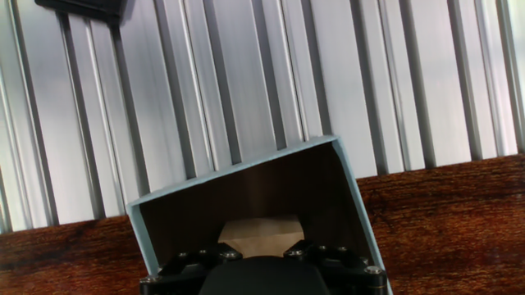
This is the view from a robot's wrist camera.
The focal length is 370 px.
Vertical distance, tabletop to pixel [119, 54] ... 0 cm
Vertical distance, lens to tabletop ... 31 cm
